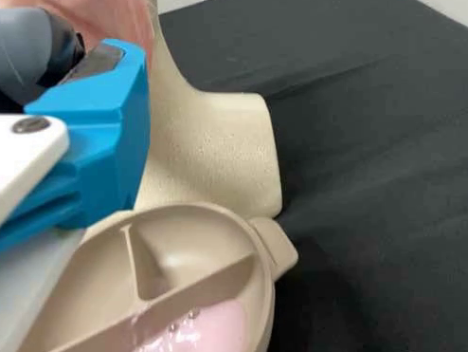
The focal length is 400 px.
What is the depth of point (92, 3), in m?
0.214
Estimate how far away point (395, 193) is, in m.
0.338
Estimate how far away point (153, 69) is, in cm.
31.8
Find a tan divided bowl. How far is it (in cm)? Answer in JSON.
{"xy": [165, 262], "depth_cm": 32.5}
